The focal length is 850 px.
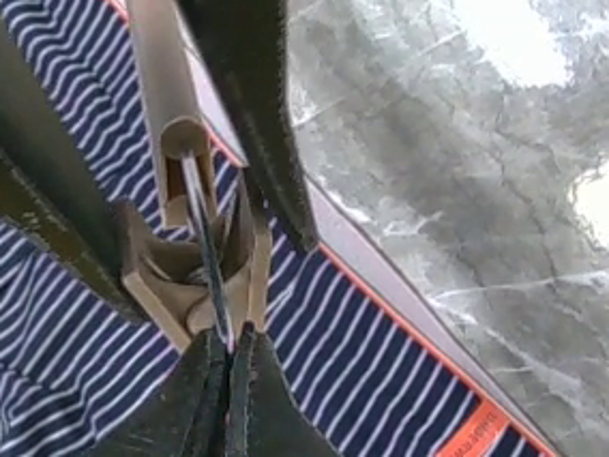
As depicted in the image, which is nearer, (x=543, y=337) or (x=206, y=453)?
(x=206, y=453)

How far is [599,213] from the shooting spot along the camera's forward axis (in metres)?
0.259

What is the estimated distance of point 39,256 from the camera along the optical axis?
0.324 meters

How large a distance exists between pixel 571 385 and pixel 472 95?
0.096 meters

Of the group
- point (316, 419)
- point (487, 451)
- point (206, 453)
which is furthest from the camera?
point (316, 419)

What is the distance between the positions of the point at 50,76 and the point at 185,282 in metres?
0.209

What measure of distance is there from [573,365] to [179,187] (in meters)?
0.145

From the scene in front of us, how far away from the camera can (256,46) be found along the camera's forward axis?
0.116 m

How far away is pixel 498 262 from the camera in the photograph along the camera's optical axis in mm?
267

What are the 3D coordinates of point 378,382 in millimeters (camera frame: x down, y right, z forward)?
(49, 23, 269)

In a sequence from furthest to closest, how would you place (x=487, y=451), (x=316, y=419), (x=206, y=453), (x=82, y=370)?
(x=82, y=370) > (x=316, y=419) > (x=487, y=451) > (x=206, y=453)

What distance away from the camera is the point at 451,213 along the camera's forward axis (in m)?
0.275

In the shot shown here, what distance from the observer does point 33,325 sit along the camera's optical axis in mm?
319

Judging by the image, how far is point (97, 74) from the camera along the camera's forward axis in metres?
0.326

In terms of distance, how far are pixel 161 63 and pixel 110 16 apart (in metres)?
0.173

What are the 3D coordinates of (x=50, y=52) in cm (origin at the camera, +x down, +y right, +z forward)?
(-7.0, -10.1, 33.2)

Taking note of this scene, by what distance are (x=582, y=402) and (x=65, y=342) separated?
0.598ft

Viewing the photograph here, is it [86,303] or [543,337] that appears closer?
[543,337]

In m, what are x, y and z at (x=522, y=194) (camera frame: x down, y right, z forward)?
(-0.011, 0.068, 0.268)

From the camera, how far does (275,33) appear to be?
0.116 m

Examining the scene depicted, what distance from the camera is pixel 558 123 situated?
26.7 cm

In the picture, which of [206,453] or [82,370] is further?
[82,370]

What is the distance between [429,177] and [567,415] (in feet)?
0.280
